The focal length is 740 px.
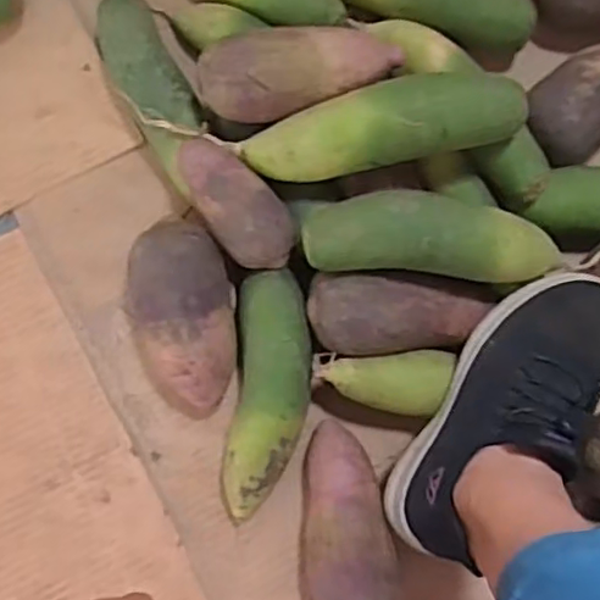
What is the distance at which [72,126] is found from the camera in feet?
2.10

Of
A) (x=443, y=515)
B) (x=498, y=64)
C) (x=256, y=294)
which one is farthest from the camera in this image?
(x=498, y=64)

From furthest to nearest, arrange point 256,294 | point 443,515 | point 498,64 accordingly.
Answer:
point 498,64 > point 256,294 > point 443,515

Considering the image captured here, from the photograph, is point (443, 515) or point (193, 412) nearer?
point (443, 515)

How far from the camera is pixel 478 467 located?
50.4cm

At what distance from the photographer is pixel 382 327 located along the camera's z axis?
0.57 meters

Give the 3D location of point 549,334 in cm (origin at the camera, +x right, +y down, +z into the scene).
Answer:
(18.6, 2.6, 55.7)

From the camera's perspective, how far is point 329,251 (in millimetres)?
555

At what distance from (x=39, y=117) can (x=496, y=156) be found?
391 mm

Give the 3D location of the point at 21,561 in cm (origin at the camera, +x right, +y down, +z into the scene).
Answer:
(-22.9, 21.5, 60.1)

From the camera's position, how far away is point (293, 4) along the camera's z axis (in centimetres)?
62.9

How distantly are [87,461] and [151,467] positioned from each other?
55 millimetres

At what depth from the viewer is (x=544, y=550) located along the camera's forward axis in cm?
40.6

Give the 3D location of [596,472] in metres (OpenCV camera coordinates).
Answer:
(0.238, 0.138, 0.600)

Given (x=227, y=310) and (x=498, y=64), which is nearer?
(x=227, y=310)

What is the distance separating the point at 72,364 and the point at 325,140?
281mm

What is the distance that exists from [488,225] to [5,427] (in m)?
0.42

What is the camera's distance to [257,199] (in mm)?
571

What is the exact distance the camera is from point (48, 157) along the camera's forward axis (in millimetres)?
636

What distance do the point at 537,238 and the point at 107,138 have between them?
1.210 feet

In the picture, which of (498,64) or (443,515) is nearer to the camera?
(443,515)

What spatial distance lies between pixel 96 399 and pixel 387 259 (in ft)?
0.89

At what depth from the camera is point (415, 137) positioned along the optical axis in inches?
21.70
